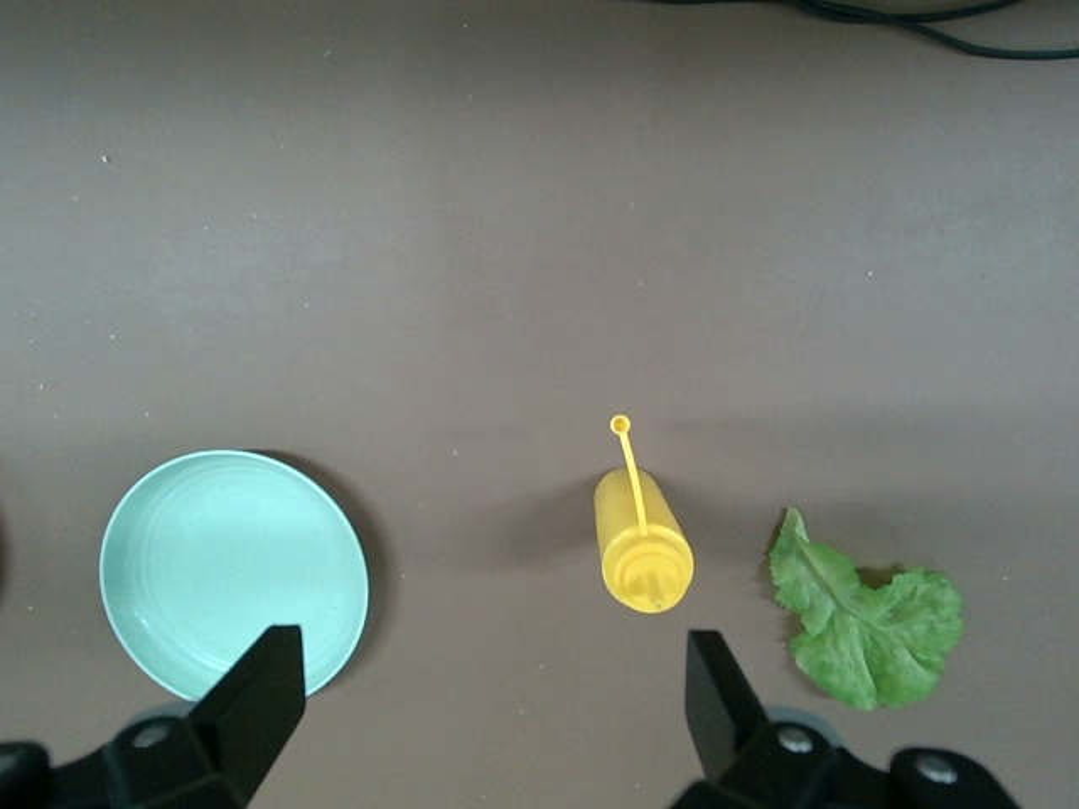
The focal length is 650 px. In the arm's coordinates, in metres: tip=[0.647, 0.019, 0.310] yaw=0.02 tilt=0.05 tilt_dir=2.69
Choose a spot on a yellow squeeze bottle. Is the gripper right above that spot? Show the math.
Yellow squeeze bottle: pixel (641, 543)
Where the gripper would land: (545, 450)
Gap right in the image ≈ 0.054 m
Gap up in the image ≈ -0.025 m
Image right, in the arm's axes = (cos(yaw), sin(yaw)) = (cos(0.02), sin(0.02)) = (1.000, 0.020)
Image up, in the arm's axes = (-sin(yaw), cos(yaw)) = (-0.020, 1.000)
Move = gap right · image right + gap up · image up = 0.054 · (1.000, 0.020) + (-0.025) · (-0.020, 1.000) = (0.054, -0.024) m
Target = tip + move = (0.647, 0.019) + (0.054, -0.024) = (0.701, -0.005) m
Distance to move = √(0.054² + (-0.024)²) = 0.059 m
Lined up (within 0.02 m)? 0.059 ≥ 0.02, so no
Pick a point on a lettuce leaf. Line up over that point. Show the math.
Lettuce leaf: pixel (869, 616)
Where the gripper would land: (545, 450)
Gap right in the image ≈ 0.230 m
Gap up in the image ≈ -0.120 m
Image right, in the arm's axes = (cos(yaw), sin(yaw)) = (cos(0.02), sin(0.02)) = (1.000, 0.020)
Image up, in the arm's axes = (-sin(yaw), cos(yaw)) = (-0.020, 1.000)
Move = gap right · image right + gap up · image up = 0.230 · (1.000, 0.020) + (-0.120) · (-0.020, 1.000) = (0.232, -0.115) m
Target = tip + move = (0.647, 0.019) + (0.232, -0.115) = (0.879, -0.096) m
Distance to move = √(0.232² + (-0.115)²) = 0.259 m
Already lined up (within 0.02 m)? 0.259 ≥ 0.02, so no
